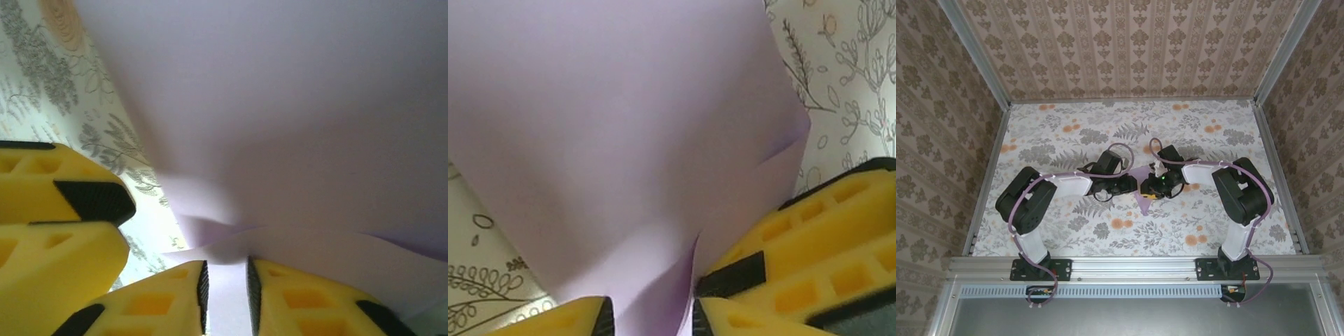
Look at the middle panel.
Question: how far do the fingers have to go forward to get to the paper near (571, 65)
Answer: About 2.9 cm.

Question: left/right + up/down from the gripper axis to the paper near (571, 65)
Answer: Left 1.8 cm, up 4.4 cm.

